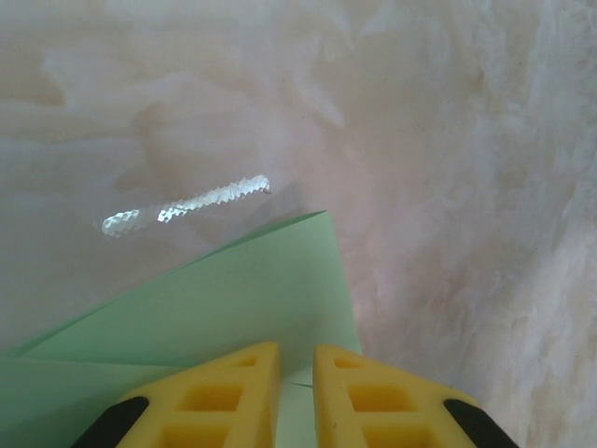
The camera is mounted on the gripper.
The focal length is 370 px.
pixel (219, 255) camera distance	3.4 inches
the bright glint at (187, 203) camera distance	3.2 inches
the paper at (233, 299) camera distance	3.4 inches
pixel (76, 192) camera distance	2.7 inches
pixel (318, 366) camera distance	3.1 inches
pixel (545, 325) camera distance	7.9 inches
